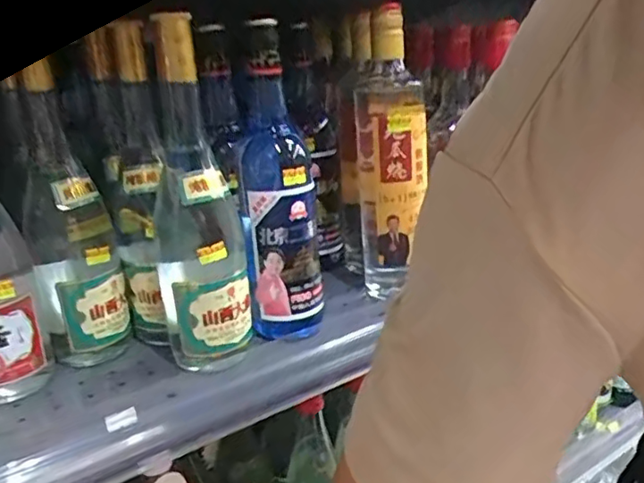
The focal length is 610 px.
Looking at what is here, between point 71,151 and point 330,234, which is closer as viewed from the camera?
point 71,151

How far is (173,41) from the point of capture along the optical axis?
0.416 m

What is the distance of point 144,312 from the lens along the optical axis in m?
0.524

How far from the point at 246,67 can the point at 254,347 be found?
0.859 ft

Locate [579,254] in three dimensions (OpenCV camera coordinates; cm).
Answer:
(8.6, 0.5, 20.4)

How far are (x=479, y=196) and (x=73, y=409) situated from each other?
351 mm

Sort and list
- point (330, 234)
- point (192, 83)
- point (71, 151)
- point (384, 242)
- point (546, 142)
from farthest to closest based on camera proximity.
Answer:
point (330, 234)
point (384, 242)
point (71, 151)
point (192, 83)
point (546, 142)

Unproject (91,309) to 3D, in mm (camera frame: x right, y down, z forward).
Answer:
(-186, 55, 487)

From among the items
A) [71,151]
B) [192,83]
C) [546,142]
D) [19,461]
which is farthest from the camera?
[71,151]

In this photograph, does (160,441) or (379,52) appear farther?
(379,52)

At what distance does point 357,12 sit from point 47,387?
18.10 inches

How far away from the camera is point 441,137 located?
702mm

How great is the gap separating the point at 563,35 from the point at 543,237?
0.218 feet

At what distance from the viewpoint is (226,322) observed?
473mm

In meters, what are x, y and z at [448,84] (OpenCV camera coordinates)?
(0.143, -0.177, 0.688)

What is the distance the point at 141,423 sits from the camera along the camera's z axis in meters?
0.440

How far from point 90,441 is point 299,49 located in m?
0.398

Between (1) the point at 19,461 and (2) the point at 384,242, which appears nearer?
(1) the point at 19,461

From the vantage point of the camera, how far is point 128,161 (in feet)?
1.865

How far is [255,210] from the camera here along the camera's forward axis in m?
0.489

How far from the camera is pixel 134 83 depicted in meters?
0.485

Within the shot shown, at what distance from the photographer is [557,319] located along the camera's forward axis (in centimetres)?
21.8

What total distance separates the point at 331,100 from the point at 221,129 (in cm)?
17.3
